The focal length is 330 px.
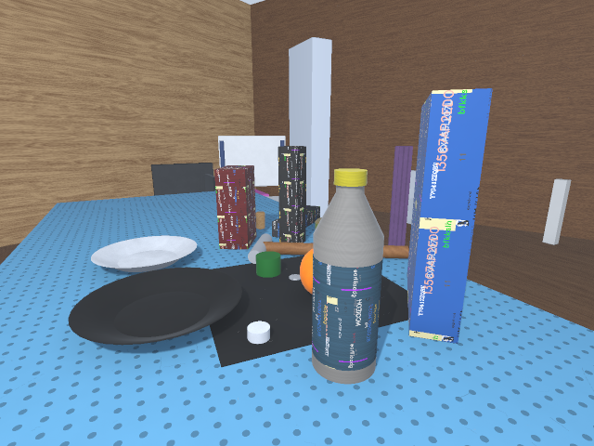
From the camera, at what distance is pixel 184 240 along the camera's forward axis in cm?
70.3

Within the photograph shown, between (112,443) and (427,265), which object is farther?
(427,265)

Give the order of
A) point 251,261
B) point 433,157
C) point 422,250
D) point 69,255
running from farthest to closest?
point 69,255 → point 251,261 → point 422,250 → point 433,157

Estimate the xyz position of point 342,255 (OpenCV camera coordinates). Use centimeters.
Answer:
(3.9, 2.8, 29.1)

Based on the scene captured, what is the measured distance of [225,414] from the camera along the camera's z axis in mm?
287

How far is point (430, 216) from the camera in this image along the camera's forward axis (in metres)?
0.359

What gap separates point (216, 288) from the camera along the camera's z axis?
19.54 inches

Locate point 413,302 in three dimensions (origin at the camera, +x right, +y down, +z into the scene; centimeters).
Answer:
(13.5, 9.2, 38.7)

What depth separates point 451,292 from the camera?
372 millimetres

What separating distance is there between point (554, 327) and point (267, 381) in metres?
0.363

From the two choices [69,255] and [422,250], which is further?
[69,255]

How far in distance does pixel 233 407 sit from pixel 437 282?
0.811 ft

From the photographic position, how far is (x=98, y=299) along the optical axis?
1.477ft

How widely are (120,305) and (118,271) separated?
0.154m

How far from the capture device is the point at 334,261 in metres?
0.295

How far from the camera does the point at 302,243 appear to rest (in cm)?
65.9

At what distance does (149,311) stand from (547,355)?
1.568 feet
